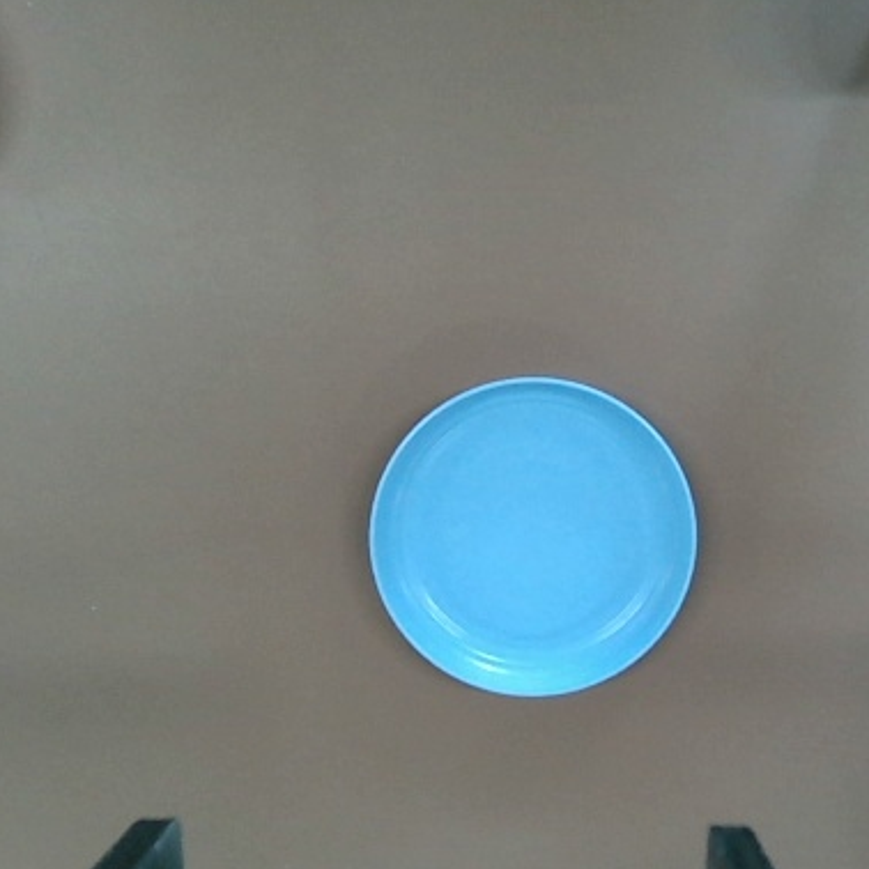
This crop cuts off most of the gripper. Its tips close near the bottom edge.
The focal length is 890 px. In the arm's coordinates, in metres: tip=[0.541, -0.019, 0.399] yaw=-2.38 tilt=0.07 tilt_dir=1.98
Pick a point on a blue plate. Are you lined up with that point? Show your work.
Blue plate: pixel (534, 539)
Where the gripper would land: (502, 506)
Offset right in the picture: about 0.020 m
Offset up in the picture: about -0.021 m
Picture right, in the arm's axes = (cos(yaw), sin(yaw)) = (cos(-2.38), sin(-2.38)) = (-0.724, -0.690)
Picture up, in the arm's axes = (-sin(yaw), cos(yaw)) = (0.690, -0.724)
Move = offset right * picture right + offset up * picture up = 0.020 * (-0.724, -0.690) + (-0.021) * (0.690, -0.724) = (-0.029, 0.001) m
New position = tip + move = (0.541, -0.019) + (-0.029, 0.001) = (0.512, -0.018) m
Length of the move = sqrt((-0.029)^2 + 0.001^2) = 0.029 m
Lined up (within 0.02 m)? 0.029 >= 0.02, so no
